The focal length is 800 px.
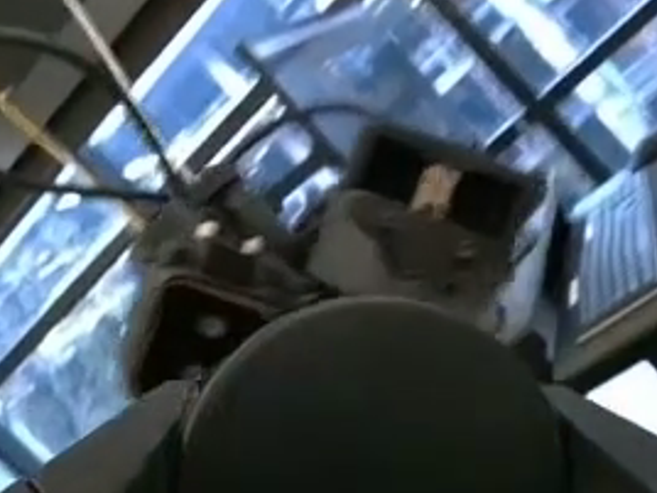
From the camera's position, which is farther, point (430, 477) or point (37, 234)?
point (37, 234)

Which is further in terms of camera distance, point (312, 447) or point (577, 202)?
point (577, 202)

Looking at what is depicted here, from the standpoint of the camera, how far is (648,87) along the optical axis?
325.9 centimetres

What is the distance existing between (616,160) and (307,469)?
11.449ft

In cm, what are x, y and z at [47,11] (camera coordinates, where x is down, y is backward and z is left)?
(-100.7, -337.6, 120.7)

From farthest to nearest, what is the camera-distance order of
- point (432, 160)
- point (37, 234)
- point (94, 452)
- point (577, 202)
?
point (37, 234) > point (577, 202) > point (432, 160) > point (94, 452)

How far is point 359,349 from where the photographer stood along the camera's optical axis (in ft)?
0.32

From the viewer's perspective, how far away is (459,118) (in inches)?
135.44

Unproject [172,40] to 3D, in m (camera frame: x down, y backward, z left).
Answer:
(-0.896, -3.469, 0.684)

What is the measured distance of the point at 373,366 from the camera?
96 millimetres

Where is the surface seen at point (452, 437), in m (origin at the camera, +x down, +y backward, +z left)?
(0.023, -0.095, -0.015)

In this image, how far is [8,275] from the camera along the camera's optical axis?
3.90 metres

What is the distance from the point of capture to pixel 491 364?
97 millimetres

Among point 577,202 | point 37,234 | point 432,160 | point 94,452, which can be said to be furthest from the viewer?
point 37,234

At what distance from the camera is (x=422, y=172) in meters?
0.27

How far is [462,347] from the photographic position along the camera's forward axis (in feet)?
0.32

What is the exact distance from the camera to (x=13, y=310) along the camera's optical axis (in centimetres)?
394.9

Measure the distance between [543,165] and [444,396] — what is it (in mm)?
3436

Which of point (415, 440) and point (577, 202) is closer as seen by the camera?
point (415, 440)

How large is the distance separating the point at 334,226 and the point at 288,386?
16.0cm

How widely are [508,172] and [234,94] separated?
3.35m

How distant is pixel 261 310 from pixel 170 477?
0.19 meters
